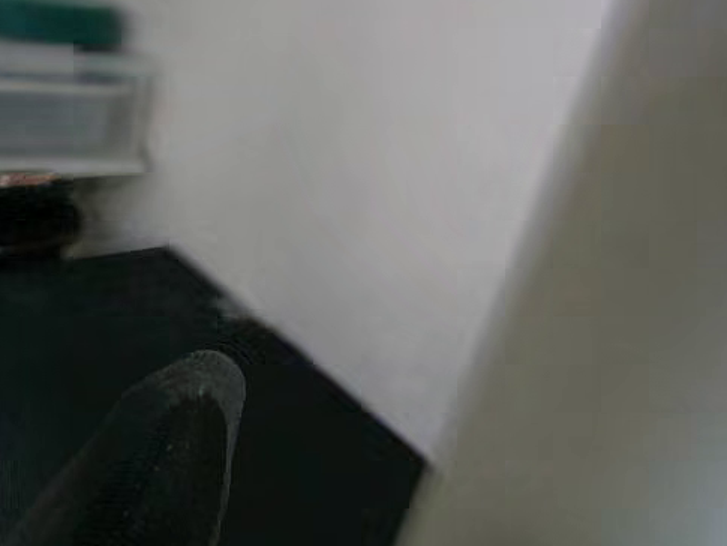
Query: Let me know how far beyond the point at (120, 449) the point at (379, 428) sits along the viewing direction. Measure in cm. Number only.
Result: 50.5
Query: Could you estimate how far the point at (183, 228) is from the camera in cm? Number only.
Result: 79.0
Query: Range to the point at (167, 102) in cm? Number only.
Result: 77.7
Query: Which is further off, the point at (201, 269) or the point at (144, 485)?
Result: point at (201, 269)
Query: distance camera the point at (105, 495)
Measure in cm. Number only.
Result: 6.2
Query: How far is the point at (183, 228) from the point at (105, 495) in cm? Number only.
Result: 76.1
